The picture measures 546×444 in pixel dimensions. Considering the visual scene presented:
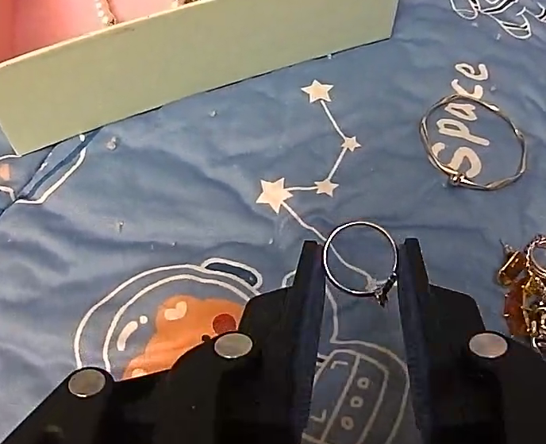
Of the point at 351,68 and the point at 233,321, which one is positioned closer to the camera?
the point at 233,321

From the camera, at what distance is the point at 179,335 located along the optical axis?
0.506 feet

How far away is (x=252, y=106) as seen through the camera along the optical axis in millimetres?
208

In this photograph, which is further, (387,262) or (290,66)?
(290,66)

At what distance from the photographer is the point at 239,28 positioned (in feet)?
0.635

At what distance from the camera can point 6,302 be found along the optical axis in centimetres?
15.8

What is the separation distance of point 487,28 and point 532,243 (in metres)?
0.137

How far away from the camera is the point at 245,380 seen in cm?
8.2

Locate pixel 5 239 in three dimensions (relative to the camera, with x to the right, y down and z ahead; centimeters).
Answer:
(-10.7, 1.2, 17.4)

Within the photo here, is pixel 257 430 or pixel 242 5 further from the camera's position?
pixel 242 5

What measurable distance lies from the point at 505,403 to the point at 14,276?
0.164 meters

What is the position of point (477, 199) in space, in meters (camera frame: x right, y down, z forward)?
(0.081, -0.007, 0.183)

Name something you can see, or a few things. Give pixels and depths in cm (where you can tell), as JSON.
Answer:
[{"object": "open pale green box", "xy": [207, 55], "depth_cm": 19.9}, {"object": "thin silver ring", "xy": [362, 267]}, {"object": "thin wire bangle", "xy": [473, 142]}]

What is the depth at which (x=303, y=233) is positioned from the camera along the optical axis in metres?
0.176

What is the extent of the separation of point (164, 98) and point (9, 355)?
0.413 ft

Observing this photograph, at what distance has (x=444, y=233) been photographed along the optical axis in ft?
0.575

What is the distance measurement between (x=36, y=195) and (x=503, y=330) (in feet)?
0.607

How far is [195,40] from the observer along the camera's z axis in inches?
7.47
